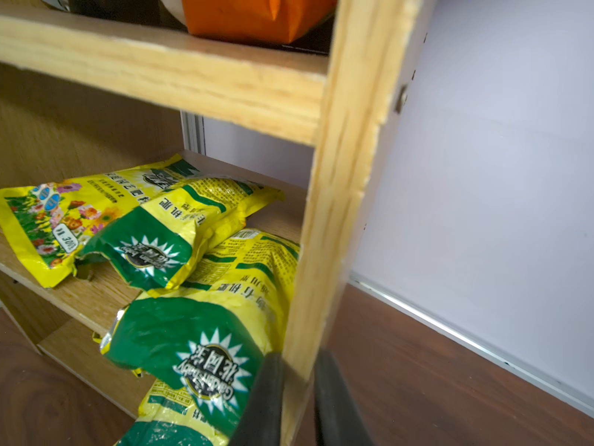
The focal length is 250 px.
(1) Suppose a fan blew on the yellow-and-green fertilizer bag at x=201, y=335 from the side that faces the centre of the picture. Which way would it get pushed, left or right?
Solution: left
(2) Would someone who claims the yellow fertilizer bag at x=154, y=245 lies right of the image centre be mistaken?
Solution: yes
